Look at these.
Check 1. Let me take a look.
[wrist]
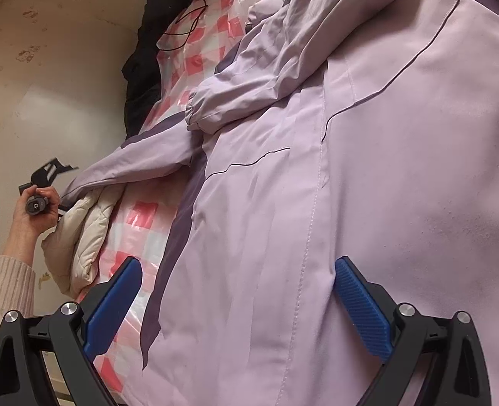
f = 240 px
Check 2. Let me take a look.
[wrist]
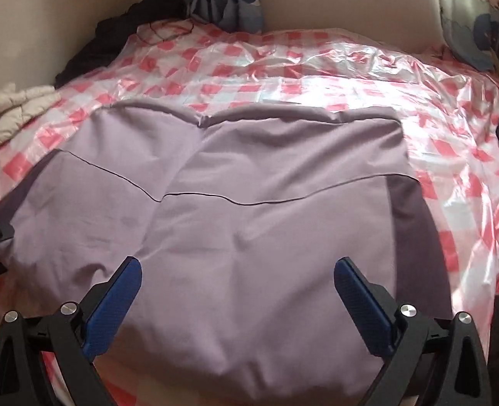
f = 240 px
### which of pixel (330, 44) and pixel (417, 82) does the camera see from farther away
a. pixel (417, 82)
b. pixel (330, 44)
b. pixel (330, 44)

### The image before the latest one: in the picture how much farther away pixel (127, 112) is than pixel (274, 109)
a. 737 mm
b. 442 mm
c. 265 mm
b. 442 mm

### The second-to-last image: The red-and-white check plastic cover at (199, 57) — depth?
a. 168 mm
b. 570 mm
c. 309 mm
b. 570 mm

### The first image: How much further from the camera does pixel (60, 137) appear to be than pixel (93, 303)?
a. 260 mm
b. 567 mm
b. 567 mm

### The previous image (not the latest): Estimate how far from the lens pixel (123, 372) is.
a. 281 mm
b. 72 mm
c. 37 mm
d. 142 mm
a. 281 mm

